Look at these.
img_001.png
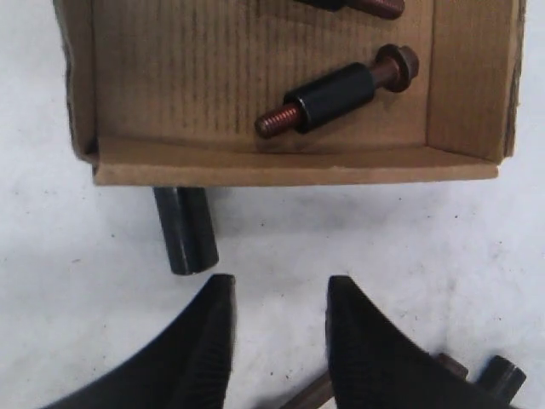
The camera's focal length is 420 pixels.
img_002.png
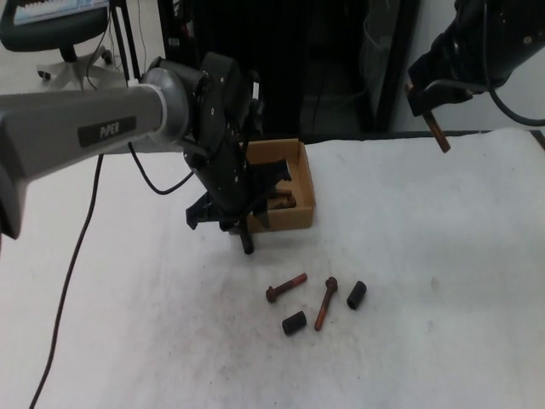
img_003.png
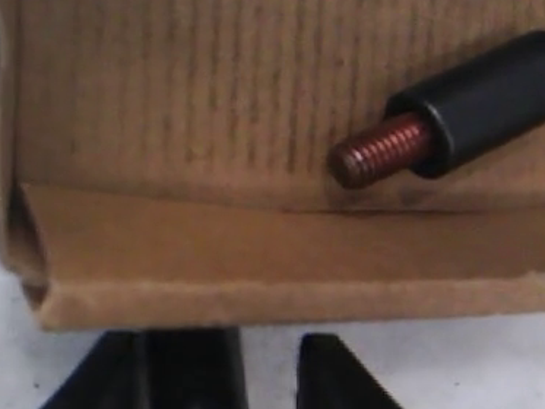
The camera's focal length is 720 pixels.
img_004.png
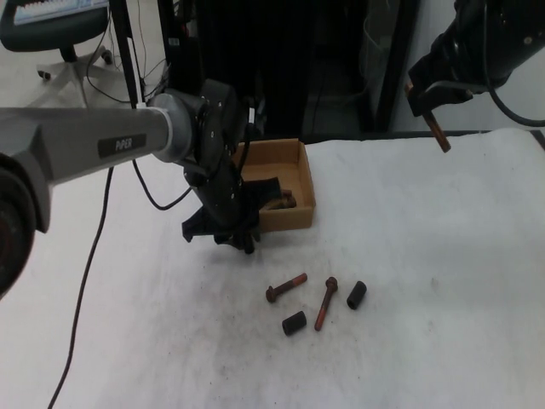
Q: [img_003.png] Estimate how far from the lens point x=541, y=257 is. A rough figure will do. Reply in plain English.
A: Looks like 124 mm.
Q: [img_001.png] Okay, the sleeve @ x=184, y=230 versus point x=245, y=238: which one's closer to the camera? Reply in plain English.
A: The sleeve @ x=184, y=230, by the look of it.
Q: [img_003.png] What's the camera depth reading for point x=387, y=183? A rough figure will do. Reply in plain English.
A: Depth: 146 mm.
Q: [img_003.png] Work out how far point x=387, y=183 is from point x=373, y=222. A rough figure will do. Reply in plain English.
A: Straight line: 14 mm.
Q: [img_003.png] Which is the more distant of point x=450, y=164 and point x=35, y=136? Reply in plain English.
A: That would be point x=450, y=164.
